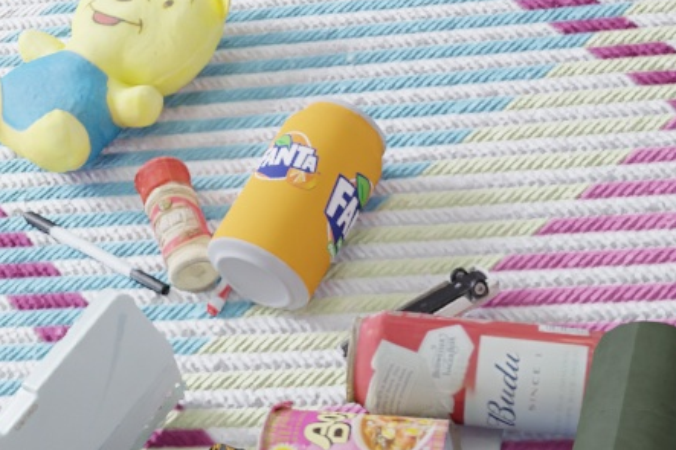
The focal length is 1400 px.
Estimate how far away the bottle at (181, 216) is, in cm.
101.9
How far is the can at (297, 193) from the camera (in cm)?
98.2
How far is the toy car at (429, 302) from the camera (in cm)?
93.0
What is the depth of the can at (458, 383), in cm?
86.6
